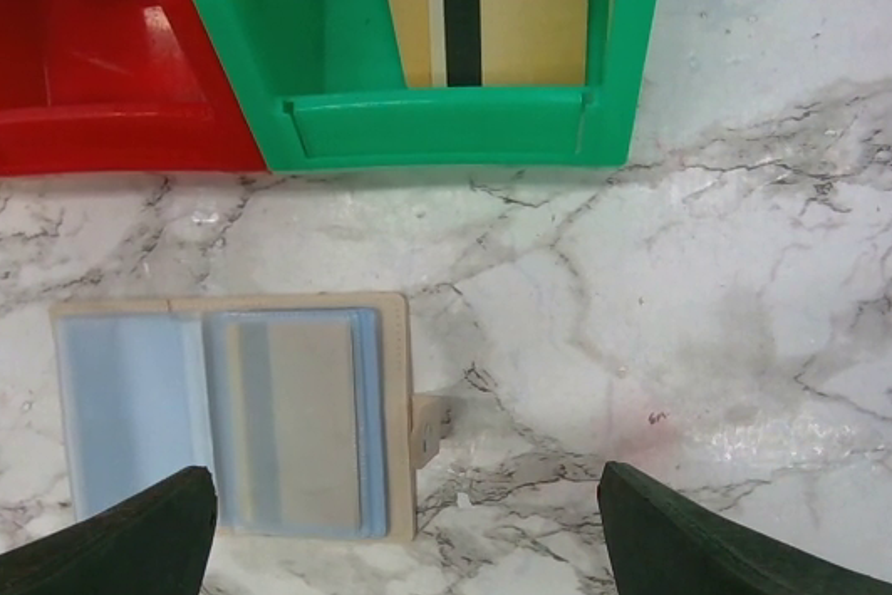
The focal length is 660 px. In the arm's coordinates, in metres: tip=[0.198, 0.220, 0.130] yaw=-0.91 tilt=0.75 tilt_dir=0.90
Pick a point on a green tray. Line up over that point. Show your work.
Green tray: at (311, 57)
Where the gripper would land: (481, 402)
Gap right in the picture ~ -0.056 m
Gap up in the picture ~ 0.125 m
Picture right, in the arm's axes = (cos(yaw), sin(yaw)) = (cos(-0.91), sin(-0.91)) = (0.614, -0.790)
Picture up, in the arm's axes = (-sin(yaw), cos(yaw)) = (0.790, 0.614)
Move = gap right * picture right + gap up * picture up = -0.056 * (0.614, -0.790) + 0.125 * (0.790, 0.614) = (0.064, 0.121) m
New position = tip + move = (0.198, 0.220) + (0.064, 0.121) = (0.262, 0.341) m
Length of the move = sqrt(0.064**2 + 0.121**2) = 0.137 m
Already lined up (within 0.02 m)? 0.137 >= 0.02, so no
